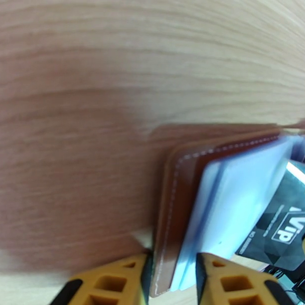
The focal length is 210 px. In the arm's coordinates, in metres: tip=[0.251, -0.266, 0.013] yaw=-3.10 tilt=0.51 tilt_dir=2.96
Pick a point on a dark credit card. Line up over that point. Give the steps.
Dark credit card: pixel (291, 220)
Where the gripper would land: (174, 260)
Offset right in the image: about 0.074 m
Offset up in the image: about -0.003 m
Image right, in the arm's axes = (cos(yaw), sin(yaw)) = (cos(-3.10), sin(-3.10)) = (-0.999, -0.042)
Image up, in the arm's axes = (-sin(yaw), cos(yaw)) = (0.042, -0.999)
Move = offset right * image right + offset up * image up = 0.074 * (-0.999, -0.042) + (-0.003) * (0.042, -0.999) = (-0.074, 0.000) m
Goal = tip + move = (0.251, -0.266) + (-0.074, 0.000) = (0.177, -0.266) m
Distance to move = sqrt((-0.074)^2 + 0.000^2) = 0.074 m
Lined up already (within 0.02 m)? 0.074 >= 0.02, so no
